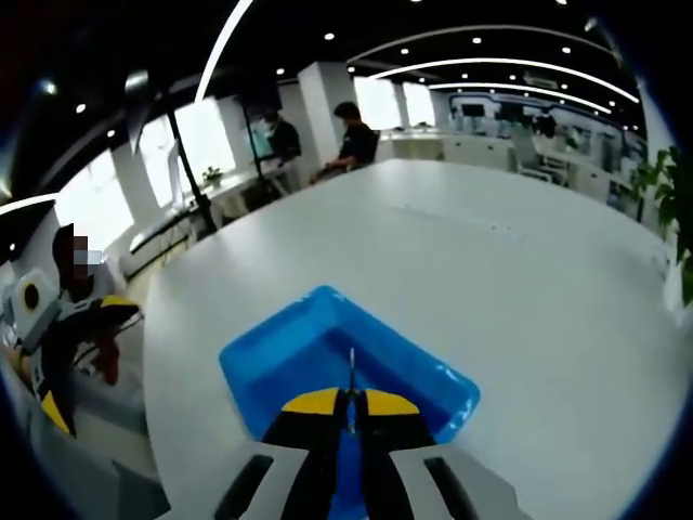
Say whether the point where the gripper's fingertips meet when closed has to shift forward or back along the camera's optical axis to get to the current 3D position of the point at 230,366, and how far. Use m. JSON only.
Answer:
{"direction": "forward", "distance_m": 0.038}

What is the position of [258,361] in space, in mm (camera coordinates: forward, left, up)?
(193, 85, -79)

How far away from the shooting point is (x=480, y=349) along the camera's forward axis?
0.185 metres

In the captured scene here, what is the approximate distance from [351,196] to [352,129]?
153.0 centimetres

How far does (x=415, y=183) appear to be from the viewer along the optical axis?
632 millimetres

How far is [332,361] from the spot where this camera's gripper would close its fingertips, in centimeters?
8.5

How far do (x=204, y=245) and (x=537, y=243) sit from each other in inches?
31.88

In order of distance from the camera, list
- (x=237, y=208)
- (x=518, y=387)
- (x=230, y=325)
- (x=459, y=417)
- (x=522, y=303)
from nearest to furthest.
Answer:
(x=459, y=417), (x=518, y=387), (x=522, y=303), (x=230, y=325), (x=237, y=208)

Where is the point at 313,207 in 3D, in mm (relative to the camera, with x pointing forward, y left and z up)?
(602, 97, 191)

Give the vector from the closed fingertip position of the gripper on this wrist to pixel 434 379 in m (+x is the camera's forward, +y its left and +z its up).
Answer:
(0.011, -0.054, -0.007)

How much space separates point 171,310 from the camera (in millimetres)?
337

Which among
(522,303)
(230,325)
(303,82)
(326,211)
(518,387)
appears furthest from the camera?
(303,82)

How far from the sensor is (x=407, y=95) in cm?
410.9

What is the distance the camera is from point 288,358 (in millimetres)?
214

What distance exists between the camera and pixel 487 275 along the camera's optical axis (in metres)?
0.262

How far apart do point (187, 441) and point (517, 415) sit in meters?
0.304

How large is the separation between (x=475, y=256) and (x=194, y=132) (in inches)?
163.72

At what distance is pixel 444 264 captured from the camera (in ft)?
0.973

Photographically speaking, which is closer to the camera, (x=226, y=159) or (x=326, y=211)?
(x=326, y=211)

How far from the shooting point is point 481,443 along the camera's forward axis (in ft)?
0.384

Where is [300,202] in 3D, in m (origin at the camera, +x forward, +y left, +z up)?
(0.680, 0.152, 0.236)

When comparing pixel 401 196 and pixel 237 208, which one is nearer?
pixel 401 196

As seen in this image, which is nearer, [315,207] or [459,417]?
[459,417]

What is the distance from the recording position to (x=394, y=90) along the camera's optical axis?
153.83 inches

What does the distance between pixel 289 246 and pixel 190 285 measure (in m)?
0.235

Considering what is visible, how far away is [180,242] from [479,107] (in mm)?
6165

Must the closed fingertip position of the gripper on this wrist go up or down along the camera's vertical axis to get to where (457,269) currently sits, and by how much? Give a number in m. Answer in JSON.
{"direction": "up", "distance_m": 0.073}
